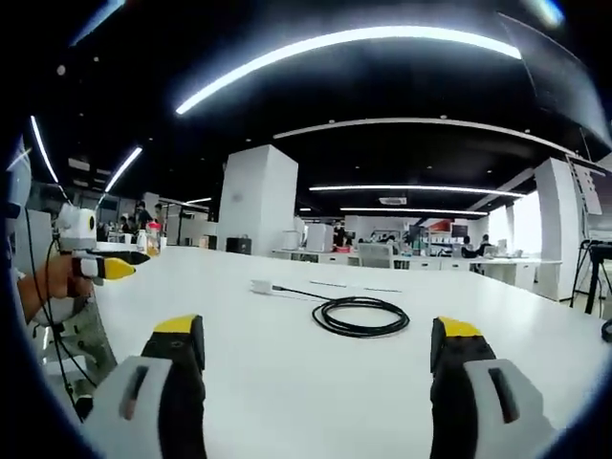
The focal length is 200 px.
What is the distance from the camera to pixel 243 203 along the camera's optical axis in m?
3.34

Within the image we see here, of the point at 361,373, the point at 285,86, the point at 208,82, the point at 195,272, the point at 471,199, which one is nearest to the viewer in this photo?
the point at 361,373

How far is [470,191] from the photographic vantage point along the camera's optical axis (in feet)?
13.68

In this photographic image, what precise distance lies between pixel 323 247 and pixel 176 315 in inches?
100.09

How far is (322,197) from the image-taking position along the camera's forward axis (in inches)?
217.45

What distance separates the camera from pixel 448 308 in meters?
0.34

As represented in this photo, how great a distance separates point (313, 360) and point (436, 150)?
401.0cm

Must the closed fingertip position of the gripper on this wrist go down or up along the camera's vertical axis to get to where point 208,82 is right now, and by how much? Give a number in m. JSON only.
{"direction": "up", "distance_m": 1.885}

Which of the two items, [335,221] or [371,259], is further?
[335,221]

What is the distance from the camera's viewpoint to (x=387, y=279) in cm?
74.0

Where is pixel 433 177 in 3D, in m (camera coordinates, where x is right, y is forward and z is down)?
(2.758, 4.097, -1.321)

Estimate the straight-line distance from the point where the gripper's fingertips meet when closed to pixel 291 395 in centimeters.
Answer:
8.3

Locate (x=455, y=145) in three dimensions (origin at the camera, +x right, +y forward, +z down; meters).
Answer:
(2.481, 2.751, -1.566)

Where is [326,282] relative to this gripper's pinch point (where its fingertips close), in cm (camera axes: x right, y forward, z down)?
(1.9, 52.7, 10.8)

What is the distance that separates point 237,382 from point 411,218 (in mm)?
5933

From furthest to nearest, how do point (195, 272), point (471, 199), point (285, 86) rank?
point (471, 199) → point (285, 86) → point (195, 272)

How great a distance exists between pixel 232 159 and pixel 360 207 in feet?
11.25

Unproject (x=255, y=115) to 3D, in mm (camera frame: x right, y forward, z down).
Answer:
(-944, 2622, -1812)

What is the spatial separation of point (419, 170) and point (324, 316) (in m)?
4.56

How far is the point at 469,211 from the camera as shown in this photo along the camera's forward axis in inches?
187.71

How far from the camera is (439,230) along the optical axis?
5.14 meters

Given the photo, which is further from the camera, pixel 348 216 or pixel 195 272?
pixel 348 216

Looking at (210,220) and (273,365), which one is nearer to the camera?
(273,365)

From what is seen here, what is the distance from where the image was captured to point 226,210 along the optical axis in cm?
348.3

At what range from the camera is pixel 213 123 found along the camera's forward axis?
2.71m

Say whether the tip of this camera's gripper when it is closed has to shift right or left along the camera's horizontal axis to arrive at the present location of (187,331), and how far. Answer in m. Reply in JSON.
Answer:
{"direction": "left", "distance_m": 0.078}

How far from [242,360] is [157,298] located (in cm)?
25.3
